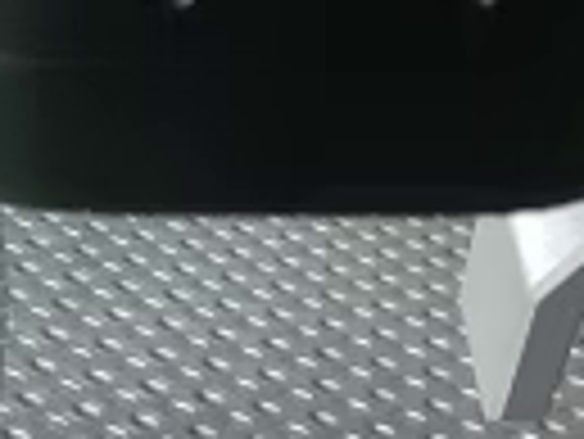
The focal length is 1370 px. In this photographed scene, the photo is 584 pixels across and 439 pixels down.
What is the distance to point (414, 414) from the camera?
48.8 cm

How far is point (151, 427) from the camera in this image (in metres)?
0.456

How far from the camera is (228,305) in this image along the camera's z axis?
529 mm

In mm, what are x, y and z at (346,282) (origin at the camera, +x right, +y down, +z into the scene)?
(22, 26, 557)

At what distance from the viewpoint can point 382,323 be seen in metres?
0.535

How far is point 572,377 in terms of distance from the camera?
0.525 m

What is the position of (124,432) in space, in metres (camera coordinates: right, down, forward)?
(-0.056, 0.071, 0.453)

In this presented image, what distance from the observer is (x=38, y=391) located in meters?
0.463

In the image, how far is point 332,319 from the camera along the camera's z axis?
532mm

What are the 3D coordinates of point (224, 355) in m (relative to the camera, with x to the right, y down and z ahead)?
(-0.024, 0.049, 0.499)

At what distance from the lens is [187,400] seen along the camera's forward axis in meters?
0.472

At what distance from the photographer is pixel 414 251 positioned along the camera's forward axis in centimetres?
58.8
